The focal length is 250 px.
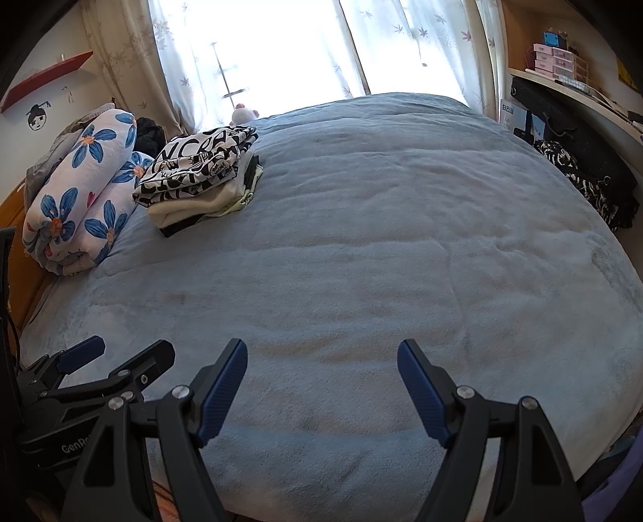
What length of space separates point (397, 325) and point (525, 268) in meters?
0.23

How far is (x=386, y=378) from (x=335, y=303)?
0.385 ft

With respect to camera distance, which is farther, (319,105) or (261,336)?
(319,105)

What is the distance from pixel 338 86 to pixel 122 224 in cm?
123.7

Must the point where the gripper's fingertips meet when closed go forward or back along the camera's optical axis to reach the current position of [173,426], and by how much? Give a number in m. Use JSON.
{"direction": "back", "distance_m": 0.070}

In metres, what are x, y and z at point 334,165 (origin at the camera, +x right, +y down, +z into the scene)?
(0.031, -0.272, 0.563)

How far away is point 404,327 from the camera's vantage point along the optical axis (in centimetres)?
27.1

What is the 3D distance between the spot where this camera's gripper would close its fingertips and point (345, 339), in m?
0.16

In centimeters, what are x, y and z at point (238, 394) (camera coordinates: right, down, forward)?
(-9.8, 13.9, 25.6)

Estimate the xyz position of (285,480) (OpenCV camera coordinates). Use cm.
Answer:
(-3.7, 20.5, 18.3)

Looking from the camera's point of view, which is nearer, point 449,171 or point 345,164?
point 449,171

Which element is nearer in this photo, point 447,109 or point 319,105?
point 447,109

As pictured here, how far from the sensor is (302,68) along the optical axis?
97.8 centimetres

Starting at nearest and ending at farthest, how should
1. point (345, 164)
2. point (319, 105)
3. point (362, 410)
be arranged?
point (362, 410)
point (345, 164)
point (319, 105)

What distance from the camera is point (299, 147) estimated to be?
68.2cm

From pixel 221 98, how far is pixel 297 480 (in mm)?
1693

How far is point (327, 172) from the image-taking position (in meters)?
0.55

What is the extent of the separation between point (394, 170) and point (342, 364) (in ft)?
1.44

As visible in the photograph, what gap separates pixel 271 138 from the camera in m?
0.80

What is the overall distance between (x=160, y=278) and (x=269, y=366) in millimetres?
334

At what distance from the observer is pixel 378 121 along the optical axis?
728mm

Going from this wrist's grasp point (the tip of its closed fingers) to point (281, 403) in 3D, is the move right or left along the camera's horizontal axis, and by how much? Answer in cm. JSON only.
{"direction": "left", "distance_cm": 4.6}

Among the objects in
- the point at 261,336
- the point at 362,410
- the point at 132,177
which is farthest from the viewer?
the point at 132,177

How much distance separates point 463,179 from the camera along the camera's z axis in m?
0.45

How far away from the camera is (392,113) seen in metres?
0.77

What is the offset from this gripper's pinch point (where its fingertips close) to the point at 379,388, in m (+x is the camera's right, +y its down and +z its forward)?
(0.058, 0.080, 0.105)

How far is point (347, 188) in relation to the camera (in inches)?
19.18
